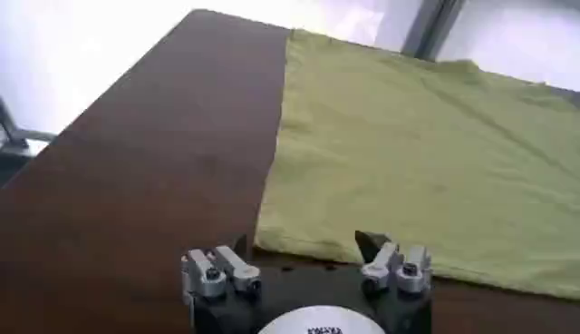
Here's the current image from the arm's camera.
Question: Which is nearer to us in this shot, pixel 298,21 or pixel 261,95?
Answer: pixel 261,95

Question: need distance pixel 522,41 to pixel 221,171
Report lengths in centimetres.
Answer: approximately 89.5 cm

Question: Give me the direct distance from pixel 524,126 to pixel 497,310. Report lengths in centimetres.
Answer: approximately 37.4 cm

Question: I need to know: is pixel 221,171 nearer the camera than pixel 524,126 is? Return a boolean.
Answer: true

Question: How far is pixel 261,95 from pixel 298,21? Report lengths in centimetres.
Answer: approximately 43.3 cm

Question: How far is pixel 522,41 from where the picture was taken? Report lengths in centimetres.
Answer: approximately 77.7 cm

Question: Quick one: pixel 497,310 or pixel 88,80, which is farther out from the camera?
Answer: pixel 88,80

